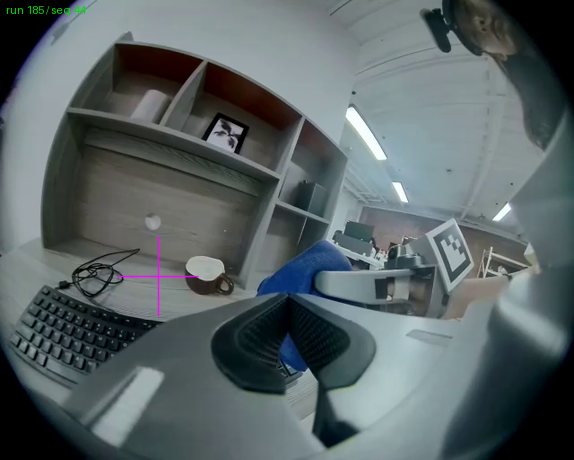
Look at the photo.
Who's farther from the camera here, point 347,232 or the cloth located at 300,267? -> point 347,232
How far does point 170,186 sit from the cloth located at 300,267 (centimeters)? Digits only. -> 43
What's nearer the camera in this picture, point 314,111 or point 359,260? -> point 314,111
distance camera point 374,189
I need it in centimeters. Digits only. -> 413
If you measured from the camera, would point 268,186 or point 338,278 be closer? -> point 338,278
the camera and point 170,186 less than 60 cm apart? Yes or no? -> yes
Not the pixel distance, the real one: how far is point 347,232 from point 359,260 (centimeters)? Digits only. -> 65
